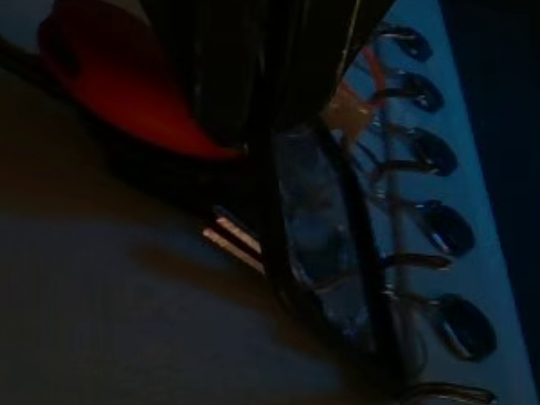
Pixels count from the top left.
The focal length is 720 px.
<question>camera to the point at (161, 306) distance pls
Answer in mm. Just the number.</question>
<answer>120</answer>
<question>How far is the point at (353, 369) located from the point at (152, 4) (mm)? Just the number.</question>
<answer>85</answer>
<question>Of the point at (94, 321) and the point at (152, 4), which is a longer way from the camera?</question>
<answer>point at (94, 321)</answer>
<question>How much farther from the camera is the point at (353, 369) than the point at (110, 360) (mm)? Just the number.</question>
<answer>30</answer>
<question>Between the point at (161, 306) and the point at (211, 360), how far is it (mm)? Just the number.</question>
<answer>12</answer>
